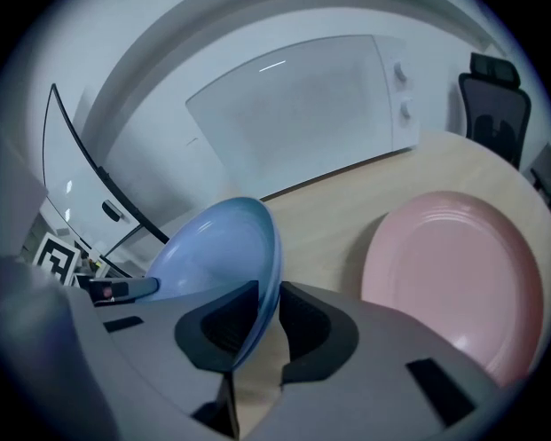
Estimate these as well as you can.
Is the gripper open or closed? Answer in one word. Closed
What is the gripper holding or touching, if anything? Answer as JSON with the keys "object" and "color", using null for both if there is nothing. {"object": "plate", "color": "blue"}
Please compute the straight-line distance between the point at (176, 261) and the blue plate at pixel (229, 262). Tell me briefly. Somewhere around 10.7 cm.
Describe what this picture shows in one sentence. A gripper holds a tilted blue plate above a light wooden table, with a pink plate to the right, a white microwave-like appliance behind, and a black office chair in the background.
Which is closer to where the photo was taken from, the point at (295, 121) or the blue plate at pixel (229, 262)? Answer in a sentence. The closer one is the blue plate at pixel (229, 262).
